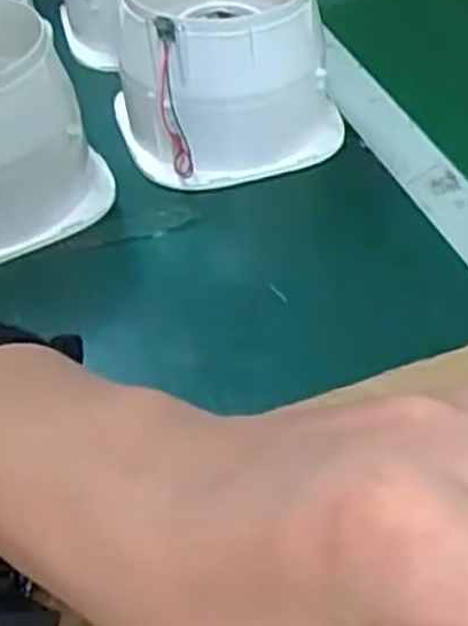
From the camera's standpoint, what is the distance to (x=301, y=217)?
0.509m

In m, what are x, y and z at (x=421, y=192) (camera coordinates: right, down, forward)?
(0.112, -0.072, 0.497)

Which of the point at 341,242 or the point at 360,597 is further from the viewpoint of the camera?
the point at 341,242

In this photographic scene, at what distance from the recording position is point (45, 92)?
0.454 metres

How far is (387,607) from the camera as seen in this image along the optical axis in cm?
14.7

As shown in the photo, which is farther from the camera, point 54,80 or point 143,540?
point 54,80

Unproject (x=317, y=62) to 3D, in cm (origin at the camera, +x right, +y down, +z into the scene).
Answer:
(4.9, -14.8, 49.5)

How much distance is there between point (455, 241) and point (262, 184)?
0.123 metres

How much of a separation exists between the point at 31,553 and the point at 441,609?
0.104m

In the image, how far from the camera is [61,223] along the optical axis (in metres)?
0.490

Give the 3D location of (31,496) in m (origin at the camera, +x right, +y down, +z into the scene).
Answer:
(-0.048, 0.044, 0.208)

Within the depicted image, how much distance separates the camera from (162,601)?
175 mm

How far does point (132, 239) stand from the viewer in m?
0.490

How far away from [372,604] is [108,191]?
1.319ft

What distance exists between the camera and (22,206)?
469 millimetres

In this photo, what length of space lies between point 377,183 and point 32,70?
207 millimetres

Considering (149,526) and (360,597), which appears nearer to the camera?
(360,597)

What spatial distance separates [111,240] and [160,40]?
0.377 ft

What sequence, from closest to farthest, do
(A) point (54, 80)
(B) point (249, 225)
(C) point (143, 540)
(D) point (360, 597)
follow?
(D) point (360, 597), (C) point (143, 540), (A) point (54, 80), (B) point (249, 225)

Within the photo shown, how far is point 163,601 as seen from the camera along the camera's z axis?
17.5 centimetres

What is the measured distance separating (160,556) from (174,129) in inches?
14.15

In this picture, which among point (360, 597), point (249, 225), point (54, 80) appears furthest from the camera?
point (249, 225)

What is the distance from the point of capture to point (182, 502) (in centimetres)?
18.5
